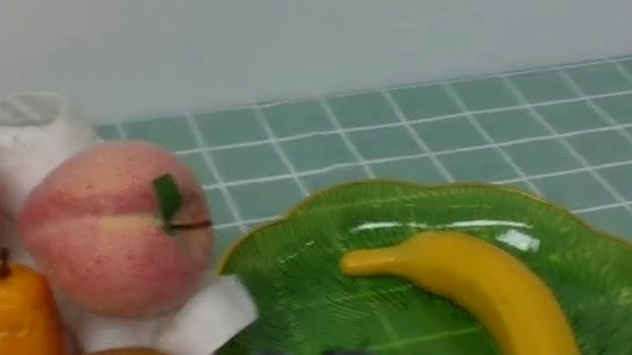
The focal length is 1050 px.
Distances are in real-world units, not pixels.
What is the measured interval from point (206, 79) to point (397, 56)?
138 mm

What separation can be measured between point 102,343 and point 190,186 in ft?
0.266

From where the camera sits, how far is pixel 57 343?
1.437 ft

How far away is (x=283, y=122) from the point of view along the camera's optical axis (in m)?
0.697

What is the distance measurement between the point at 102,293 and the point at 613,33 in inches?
20.28

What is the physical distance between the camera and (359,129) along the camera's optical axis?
27.48 inches

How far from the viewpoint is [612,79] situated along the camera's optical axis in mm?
787

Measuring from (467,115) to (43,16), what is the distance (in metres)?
0.291

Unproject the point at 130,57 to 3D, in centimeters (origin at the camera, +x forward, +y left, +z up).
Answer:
(66.2, 11.8, 7.6)

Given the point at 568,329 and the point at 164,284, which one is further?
the point at 568,329

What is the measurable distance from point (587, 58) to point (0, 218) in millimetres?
498

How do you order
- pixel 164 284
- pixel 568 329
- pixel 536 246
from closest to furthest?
pixel 164 284 → pixel 568 329 → pixel 536 246

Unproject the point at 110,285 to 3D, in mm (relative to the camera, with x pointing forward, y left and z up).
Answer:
(415, 81, -43)

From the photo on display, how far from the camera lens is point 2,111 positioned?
536mm

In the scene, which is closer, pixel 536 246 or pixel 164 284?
pixel 164 284

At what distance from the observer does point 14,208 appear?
18.54 inches

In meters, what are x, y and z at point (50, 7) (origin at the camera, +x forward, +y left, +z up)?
(0.622, 0.158, 0.101)

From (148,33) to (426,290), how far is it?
0.240 meters

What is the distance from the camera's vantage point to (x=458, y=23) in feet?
2.427

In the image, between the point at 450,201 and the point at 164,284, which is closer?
the point at 164,284

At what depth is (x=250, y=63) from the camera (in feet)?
2.288

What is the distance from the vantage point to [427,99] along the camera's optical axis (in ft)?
2.425

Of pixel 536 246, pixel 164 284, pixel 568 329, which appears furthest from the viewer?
pixel 536 246
